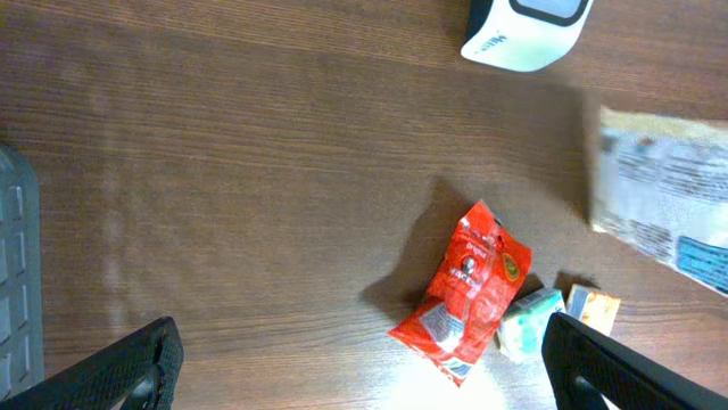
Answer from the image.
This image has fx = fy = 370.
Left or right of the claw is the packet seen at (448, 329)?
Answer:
Right.
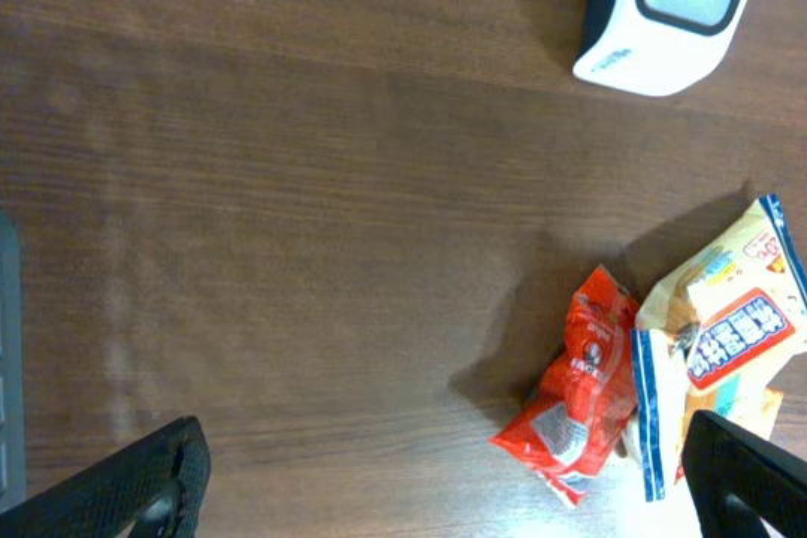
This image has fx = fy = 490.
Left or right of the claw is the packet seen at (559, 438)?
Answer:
Right.
